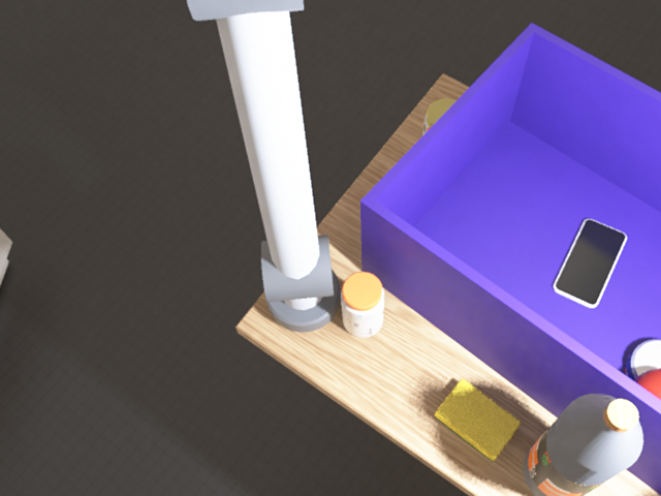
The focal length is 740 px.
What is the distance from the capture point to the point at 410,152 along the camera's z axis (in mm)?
1026

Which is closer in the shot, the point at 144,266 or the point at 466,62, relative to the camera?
the point at 144,266

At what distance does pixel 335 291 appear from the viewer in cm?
113.8

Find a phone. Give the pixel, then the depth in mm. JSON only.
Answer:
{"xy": [590, 262], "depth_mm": 1166}

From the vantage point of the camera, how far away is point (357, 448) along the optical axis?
196.3 cm

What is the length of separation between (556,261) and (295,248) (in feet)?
1.48

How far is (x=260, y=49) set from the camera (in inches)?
26.80

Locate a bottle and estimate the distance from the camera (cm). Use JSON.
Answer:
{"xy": [585, 446], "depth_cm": 80.3}

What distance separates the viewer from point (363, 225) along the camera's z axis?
1049mm

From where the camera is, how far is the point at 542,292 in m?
1.16

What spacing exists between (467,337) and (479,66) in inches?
65.05

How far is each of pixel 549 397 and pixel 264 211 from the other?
1.553ft

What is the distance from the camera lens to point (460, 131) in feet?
3.65

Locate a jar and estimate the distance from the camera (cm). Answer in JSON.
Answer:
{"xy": [363, 304], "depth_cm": 103.7}

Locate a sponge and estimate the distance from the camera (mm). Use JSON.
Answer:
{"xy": [477, 420], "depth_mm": 1048}

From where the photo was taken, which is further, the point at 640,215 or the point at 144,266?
the point at 144,266

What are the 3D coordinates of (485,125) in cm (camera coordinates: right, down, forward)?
(25.0, -19.7, 120.3)

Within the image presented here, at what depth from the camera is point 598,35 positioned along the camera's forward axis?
2.56 metres

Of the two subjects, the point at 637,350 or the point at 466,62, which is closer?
the point at 637,350

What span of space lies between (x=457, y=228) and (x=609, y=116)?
0.935 ft

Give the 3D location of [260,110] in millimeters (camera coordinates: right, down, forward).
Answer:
(-70, -139, 748)
